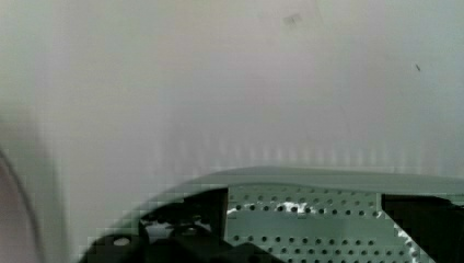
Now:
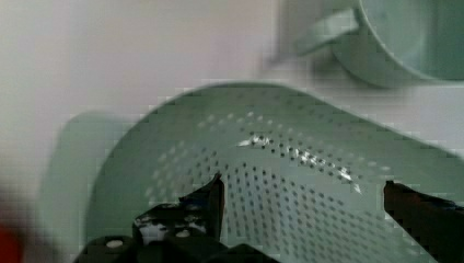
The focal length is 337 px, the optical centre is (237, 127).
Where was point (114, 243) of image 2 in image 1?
on the gripper
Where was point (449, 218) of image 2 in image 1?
on the gripper
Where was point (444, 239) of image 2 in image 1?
on the gripper
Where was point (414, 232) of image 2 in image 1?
on the gripper
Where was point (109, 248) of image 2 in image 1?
on the gripper
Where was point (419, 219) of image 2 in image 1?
on the gripper
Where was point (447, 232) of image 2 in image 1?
on the gripper
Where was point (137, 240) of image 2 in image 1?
on the gripper
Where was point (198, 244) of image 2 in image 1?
on the gripper
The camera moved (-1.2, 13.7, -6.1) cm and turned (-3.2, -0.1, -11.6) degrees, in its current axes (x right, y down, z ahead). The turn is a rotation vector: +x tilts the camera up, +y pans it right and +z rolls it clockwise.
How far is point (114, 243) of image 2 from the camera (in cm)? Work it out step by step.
Same point in image 1: it moves with the camera, so can't triangulate
Estimated depth ≈ 9.6 cm
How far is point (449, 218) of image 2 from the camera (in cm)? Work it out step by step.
Same point in image 1: it moves with the camera, so can't triangulate
Estimated depth ≈ 12.2 cm
